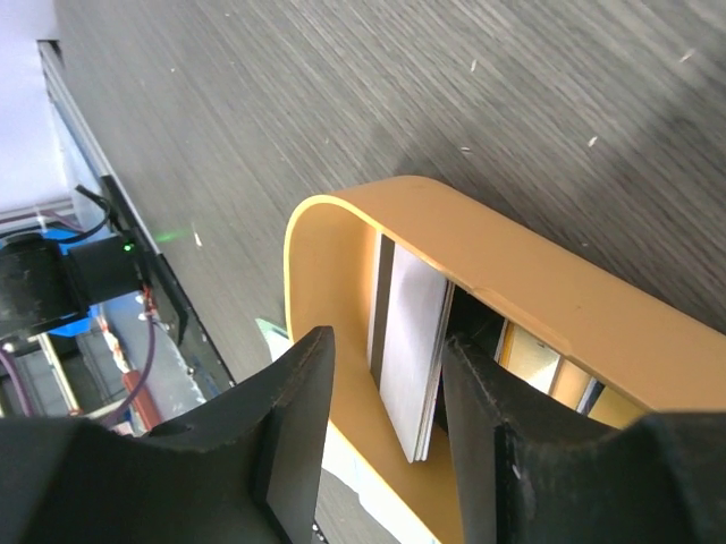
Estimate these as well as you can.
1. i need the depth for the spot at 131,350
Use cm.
85.8
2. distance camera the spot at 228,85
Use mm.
267
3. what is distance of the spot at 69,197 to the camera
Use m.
0.840
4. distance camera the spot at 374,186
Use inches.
6.1
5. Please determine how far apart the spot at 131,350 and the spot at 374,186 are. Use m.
0.823
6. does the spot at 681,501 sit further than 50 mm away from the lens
Nope
